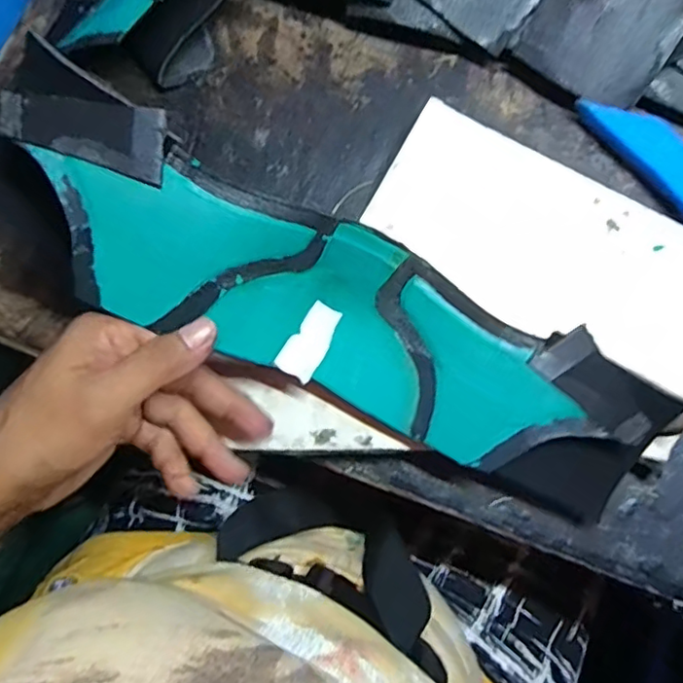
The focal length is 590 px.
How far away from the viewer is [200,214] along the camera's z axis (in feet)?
0.886

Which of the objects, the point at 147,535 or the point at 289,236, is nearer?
the point at 289,236

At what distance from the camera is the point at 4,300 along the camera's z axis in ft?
1.265

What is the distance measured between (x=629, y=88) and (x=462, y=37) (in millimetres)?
112

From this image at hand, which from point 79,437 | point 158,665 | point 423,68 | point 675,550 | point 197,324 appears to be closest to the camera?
point 158,665

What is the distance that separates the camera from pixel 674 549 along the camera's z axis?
1.098 ft

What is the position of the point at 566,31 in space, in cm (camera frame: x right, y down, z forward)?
(14.1, -19.4, 34.2)

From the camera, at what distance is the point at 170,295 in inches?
10.97

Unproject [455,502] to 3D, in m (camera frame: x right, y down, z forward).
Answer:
(0.068, 0.093, 0.349)

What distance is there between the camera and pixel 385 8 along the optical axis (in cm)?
36.9

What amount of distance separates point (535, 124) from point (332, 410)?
0.228 m

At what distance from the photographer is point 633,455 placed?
0.320 metres

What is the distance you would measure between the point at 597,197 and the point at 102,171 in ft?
0.886

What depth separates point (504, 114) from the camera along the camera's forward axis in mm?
376

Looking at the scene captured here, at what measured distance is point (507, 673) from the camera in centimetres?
42.7

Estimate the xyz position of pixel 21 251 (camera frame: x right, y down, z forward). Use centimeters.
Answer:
(-19.7, -5.8, 38.4)

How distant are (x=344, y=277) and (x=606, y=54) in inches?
8.55

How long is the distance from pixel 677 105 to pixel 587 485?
245 mm

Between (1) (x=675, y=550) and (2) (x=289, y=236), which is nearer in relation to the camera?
(2) (x=289, y=236)

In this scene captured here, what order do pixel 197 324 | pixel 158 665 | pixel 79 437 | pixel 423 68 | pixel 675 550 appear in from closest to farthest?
pixel 158 665 < pixel 79 437 < pixel 197 324 < pixel 675 550 < pixel 423 68

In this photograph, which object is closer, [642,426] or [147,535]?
[642,426]

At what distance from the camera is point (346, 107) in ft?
1.263

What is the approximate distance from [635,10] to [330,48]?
0.644ft
